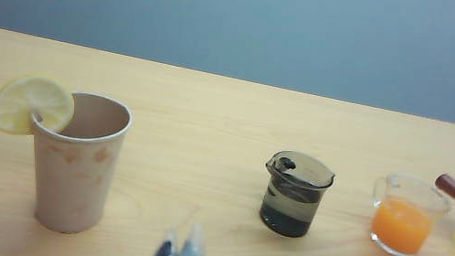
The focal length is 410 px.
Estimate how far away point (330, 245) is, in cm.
39.4
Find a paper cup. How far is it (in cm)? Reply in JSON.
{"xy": [79, 161], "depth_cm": 29.7}
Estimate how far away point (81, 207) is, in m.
0.322
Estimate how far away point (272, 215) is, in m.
0.389
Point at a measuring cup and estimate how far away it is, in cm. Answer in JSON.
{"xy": [295, 192], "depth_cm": 37.0}
